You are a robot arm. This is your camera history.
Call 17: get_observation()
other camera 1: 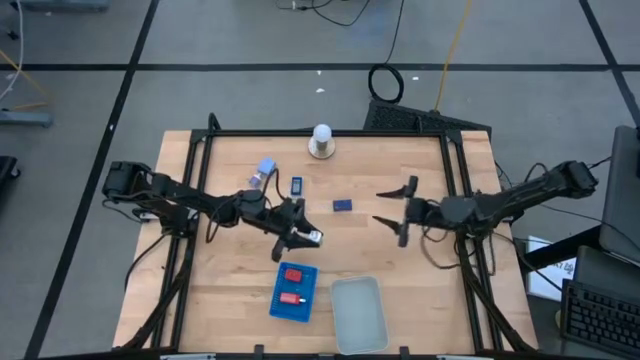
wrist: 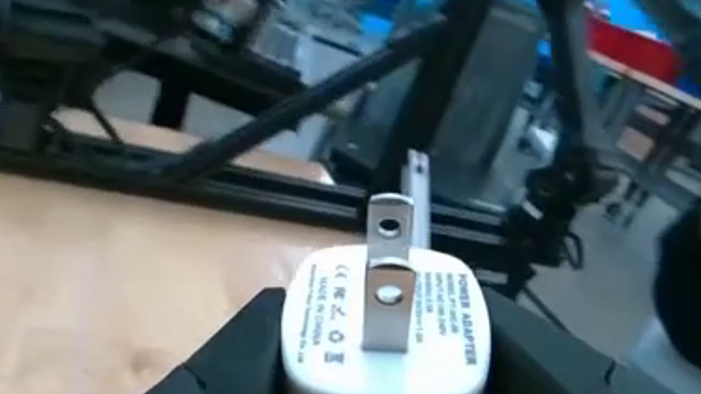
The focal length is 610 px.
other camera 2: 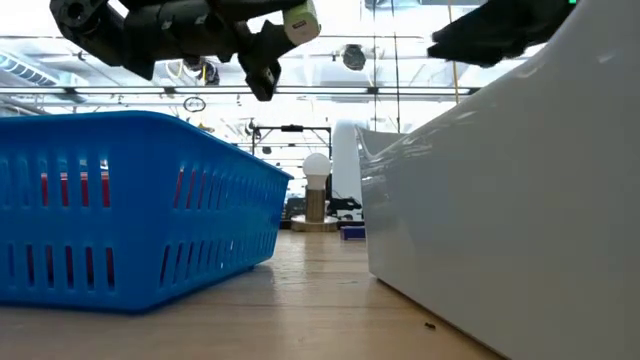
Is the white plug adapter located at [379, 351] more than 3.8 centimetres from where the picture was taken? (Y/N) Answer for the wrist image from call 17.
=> Y
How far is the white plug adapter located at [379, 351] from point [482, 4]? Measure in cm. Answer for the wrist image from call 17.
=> 53.7 centimetres
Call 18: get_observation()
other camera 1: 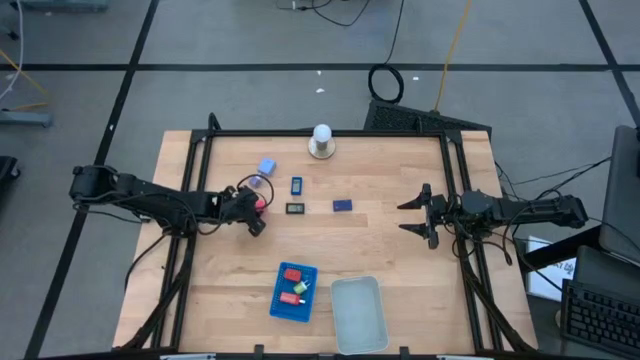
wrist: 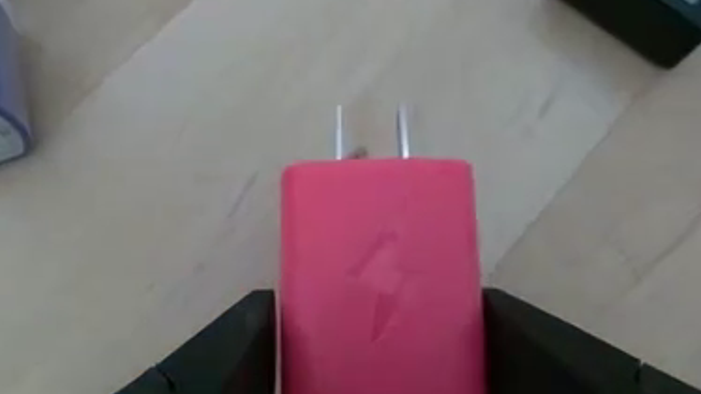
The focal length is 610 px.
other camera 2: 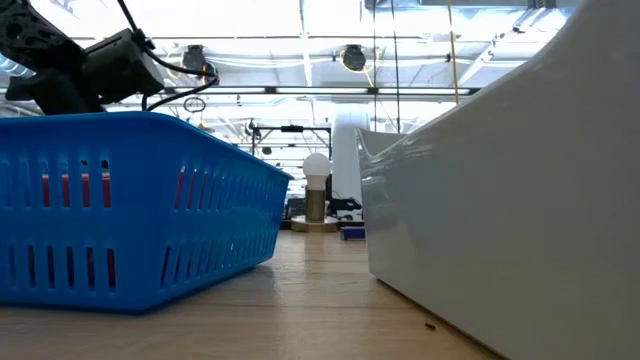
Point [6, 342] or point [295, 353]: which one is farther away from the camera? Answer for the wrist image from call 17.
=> point [6, 342]
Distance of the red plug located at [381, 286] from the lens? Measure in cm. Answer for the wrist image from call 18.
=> 9.7 centimetres
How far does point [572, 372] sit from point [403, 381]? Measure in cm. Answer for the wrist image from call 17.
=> 2.1 centimetres
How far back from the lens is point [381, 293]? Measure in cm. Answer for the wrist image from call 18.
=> 9.6 centimetres
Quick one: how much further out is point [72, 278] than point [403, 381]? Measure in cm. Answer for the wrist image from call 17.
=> 33.7 centimetres
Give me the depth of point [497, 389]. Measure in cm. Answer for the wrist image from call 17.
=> 8.7 centimetres
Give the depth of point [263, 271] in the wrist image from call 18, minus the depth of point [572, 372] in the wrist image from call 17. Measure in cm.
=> 5.3 centimetres
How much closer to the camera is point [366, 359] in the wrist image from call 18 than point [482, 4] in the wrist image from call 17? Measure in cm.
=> 47.7 centimetres
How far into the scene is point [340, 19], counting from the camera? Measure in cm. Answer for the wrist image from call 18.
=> 14.6 centimetres
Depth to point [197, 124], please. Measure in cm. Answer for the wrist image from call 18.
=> 13.6 centimetres
